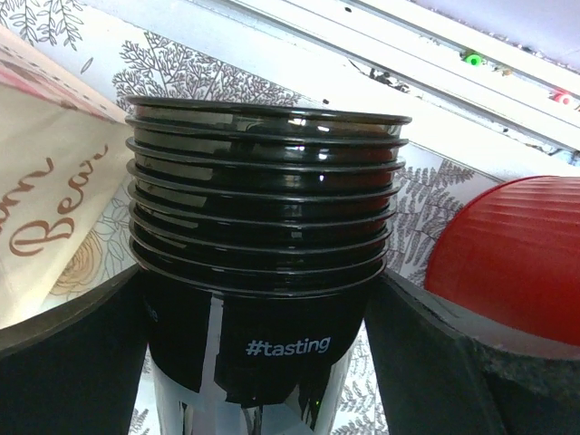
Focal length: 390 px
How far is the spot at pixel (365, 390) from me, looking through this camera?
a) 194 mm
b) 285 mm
a

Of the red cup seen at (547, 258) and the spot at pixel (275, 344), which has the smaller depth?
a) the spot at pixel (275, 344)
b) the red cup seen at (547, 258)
a

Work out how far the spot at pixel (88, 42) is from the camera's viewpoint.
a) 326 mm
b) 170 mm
b

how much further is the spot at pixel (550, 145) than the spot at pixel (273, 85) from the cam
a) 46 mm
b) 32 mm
b

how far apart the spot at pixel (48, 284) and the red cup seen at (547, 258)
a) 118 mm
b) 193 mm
b

